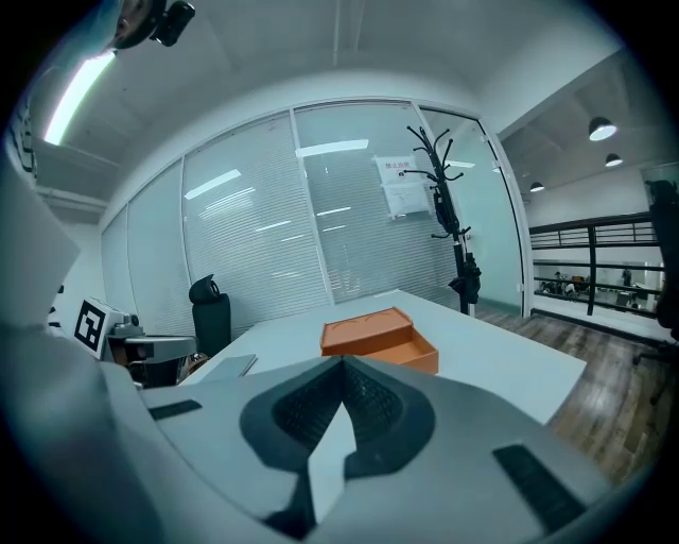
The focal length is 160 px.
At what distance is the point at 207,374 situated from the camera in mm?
385

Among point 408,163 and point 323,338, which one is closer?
point 323,338

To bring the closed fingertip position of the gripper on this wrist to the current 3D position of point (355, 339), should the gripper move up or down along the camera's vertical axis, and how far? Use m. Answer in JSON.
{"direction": "down", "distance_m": 0.111}

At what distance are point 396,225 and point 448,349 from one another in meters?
0.929

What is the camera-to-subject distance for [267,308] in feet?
3.494

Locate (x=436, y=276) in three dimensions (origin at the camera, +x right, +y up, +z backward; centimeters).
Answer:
(72.2, -1.6, -111.3)

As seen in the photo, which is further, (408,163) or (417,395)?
(408,163)

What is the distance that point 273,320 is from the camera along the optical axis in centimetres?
103.0

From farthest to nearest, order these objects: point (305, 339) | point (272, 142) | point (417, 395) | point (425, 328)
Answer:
point (272, 142) > point (305, 339) > point (425, 328) > point (417, 395)

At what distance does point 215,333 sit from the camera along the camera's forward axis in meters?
0.809

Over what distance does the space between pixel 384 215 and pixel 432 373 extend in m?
1.028

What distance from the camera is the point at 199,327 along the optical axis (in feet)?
2.838

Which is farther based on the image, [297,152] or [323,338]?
[297,152]

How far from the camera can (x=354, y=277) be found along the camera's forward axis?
1.090m

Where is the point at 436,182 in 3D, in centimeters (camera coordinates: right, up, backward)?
(57.1, 55.8, -80.1)

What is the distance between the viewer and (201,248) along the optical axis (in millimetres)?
1016

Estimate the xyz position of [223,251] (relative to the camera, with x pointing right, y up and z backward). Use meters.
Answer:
(-0.885, 0.175, -1.028)

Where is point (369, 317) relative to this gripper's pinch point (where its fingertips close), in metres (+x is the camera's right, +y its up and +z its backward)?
(0.098, -0.086, -0.400)

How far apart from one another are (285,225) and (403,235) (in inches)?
32.82

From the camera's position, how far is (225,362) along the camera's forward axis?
0.460 metres

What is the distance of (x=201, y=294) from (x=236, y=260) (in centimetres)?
33.9

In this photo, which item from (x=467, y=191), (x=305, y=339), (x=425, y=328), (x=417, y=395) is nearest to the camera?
(x=417, y=395)

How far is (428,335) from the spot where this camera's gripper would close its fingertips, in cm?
43.4

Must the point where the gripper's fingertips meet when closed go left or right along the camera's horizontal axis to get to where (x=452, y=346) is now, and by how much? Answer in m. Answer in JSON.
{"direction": "right", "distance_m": 0.284}

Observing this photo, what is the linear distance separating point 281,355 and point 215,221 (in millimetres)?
1146

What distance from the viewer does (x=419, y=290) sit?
3.649ft

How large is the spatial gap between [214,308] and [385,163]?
156.1 centimetres
